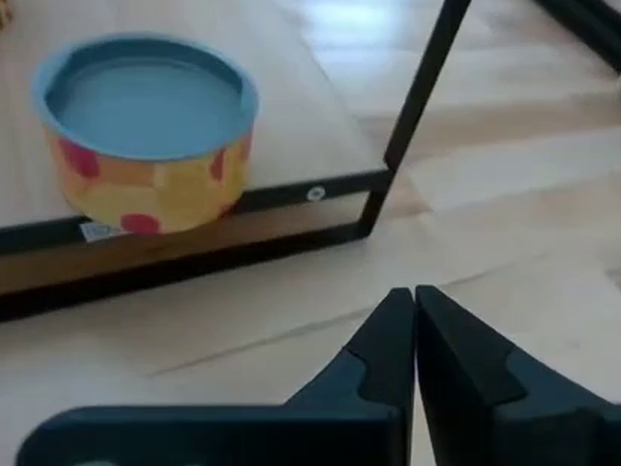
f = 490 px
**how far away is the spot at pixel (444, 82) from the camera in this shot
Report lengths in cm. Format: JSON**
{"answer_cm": 35.5}

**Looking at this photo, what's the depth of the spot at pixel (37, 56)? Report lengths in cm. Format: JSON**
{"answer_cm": 21.3}

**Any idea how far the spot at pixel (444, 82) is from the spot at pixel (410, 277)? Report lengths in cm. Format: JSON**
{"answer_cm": 19.0}

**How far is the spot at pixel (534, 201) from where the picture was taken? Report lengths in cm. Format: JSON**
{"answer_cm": 28.6}

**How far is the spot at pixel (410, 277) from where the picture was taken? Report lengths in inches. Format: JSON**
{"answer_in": 9.1}

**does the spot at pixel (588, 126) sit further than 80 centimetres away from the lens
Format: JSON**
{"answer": false}

